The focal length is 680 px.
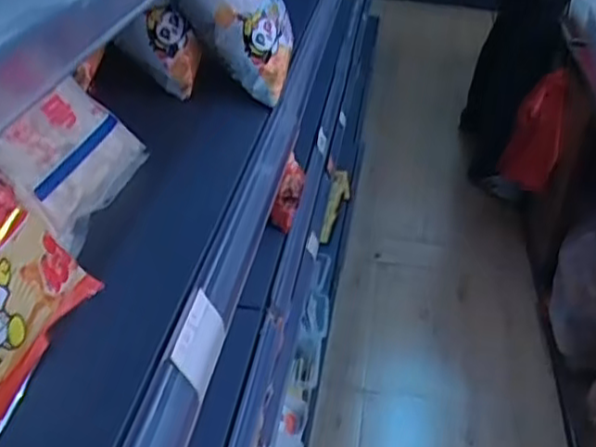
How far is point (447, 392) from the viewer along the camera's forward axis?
1682mm

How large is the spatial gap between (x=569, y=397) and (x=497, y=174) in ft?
2.994

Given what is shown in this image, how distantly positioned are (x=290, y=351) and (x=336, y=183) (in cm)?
100.2

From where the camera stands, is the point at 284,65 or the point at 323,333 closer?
the point at 284,65

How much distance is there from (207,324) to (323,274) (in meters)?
1.399

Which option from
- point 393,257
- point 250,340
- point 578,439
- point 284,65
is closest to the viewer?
point 284,65

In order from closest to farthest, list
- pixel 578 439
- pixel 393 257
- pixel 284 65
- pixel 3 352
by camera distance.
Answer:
pixel 3 352 → pixel 284 65 → pixel 578 439 → pixel 393 257

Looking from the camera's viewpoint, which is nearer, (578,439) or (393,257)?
(578,439)

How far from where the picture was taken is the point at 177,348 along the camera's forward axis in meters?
0.439

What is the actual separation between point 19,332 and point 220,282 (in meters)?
0.271

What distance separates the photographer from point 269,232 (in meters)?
1.066

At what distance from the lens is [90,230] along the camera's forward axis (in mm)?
548

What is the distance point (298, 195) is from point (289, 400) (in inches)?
24.48

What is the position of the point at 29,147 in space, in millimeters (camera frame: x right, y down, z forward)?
(-202, -57, 512)

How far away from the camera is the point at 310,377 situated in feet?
5.345

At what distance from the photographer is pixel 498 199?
2.354m

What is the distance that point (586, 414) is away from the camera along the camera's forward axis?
66.77 inches

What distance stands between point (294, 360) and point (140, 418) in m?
1.198

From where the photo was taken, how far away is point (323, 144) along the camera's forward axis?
142.6 centimetres

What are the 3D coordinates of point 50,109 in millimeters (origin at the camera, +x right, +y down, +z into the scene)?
(-195, -89, 536)

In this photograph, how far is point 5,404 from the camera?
1.261 feet

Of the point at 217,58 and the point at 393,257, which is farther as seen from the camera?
the point at 393,257

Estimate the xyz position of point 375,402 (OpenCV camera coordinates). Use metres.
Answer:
(0.221, 0.510, 1.915)
